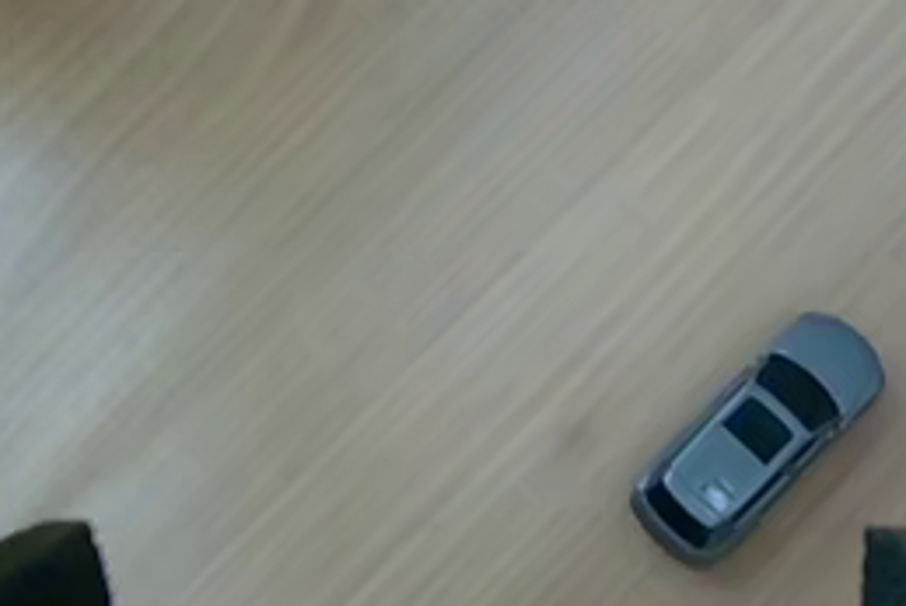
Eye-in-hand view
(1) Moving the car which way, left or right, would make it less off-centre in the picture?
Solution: left
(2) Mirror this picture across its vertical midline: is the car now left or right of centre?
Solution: left
